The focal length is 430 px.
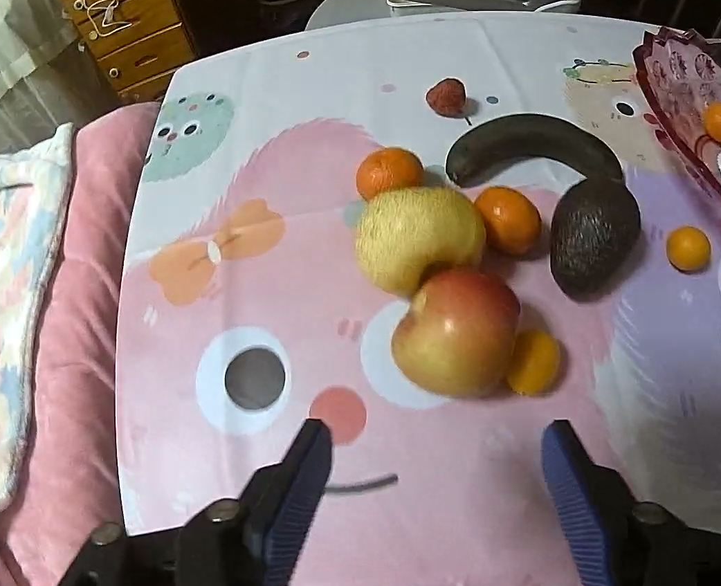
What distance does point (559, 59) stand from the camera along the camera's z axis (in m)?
0.34

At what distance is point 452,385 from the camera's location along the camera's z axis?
194mm

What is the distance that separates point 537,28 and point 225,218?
371 mm

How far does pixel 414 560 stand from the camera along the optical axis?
7.84 inches

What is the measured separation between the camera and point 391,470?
0.22 meters

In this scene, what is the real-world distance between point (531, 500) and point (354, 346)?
0.14 m

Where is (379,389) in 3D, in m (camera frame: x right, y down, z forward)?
(0.010, 0.055, 0.241)

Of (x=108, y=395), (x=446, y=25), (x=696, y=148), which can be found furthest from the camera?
(x=108, y=395)

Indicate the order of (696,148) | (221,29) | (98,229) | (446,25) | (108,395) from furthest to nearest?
(221,29)
(98,229)
(108,395)
(446,25)
(696,148)

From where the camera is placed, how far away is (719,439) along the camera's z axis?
0.621ft

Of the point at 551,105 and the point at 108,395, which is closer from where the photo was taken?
the point at 551,105

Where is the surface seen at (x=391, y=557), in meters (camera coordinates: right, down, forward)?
(0.012, 0.145, 0.202)

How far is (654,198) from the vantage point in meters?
0.27

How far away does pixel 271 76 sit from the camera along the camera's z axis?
0.38 meters

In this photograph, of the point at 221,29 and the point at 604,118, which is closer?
the point at 604,118

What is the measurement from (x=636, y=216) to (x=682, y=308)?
8.0 centimetres

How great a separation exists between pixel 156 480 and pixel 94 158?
54.2cm

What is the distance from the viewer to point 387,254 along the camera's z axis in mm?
214

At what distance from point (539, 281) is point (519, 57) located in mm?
245

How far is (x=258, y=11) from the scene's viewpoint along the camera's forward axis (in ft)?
4.31

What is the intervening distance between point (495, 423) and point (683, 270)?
0.569 ft

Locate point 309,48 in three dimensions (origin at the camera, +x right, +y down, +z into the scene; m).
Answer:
(-0.061, -0.251, 0.387)
